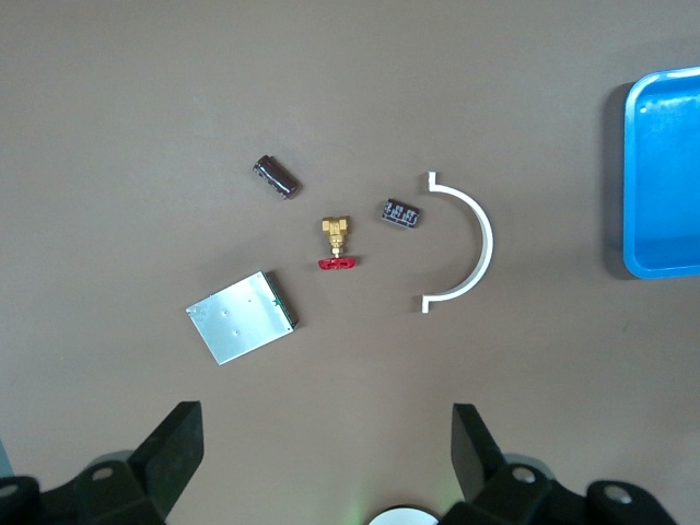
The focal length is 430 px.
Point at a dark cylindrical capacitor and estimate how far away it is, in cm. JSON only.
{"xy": [268, 168], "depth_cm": 58.0}
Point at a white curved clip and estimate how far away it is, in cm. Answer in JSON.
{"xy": [487, 234], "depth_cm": 57.9}
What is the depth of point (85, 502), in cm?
9.5
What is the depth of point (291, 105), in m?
0.584
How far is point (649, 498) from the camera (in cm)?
9.6
